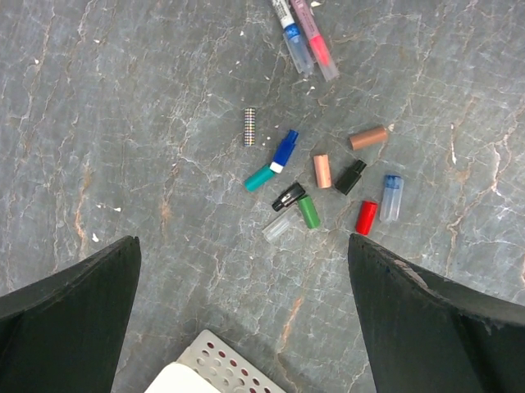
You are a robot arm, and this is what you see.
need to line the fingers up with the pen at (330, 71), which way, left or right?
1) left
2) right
2
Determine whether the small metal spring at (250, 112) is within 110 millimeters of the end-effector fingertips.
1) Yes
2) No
2
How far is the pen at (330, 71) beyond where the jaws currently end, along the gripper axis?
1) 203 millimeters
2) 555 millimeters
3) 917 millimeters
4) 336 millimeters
1
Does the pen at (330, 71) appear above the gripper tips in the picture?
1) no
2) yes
2
